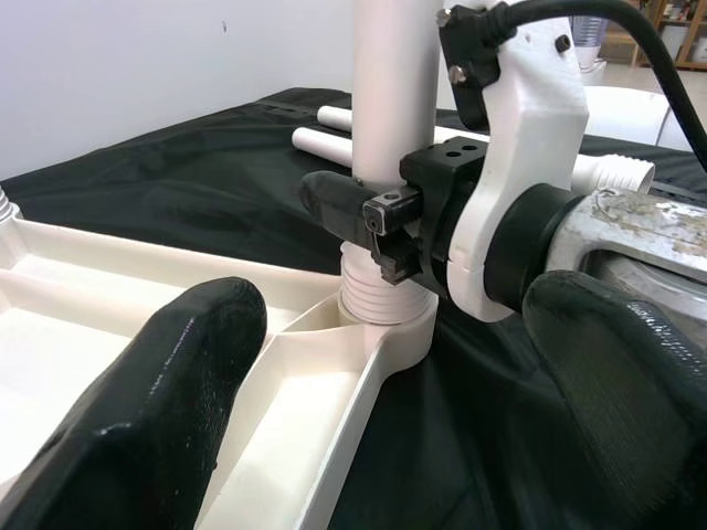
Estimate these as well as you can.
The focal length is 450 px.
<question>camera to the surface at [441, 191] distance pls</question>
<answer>Close to 164 mm.</answer>
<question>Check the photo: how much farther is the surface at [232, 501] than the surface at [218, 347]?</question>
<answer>It's 118 mm deeper.</answer>
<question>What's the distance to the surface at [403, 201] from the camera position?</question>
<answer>Approximately 169 mm.</answer>
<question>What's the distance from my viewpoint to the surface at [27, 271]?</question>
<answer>Roughly 351 mm from the viewpoint.</answer>
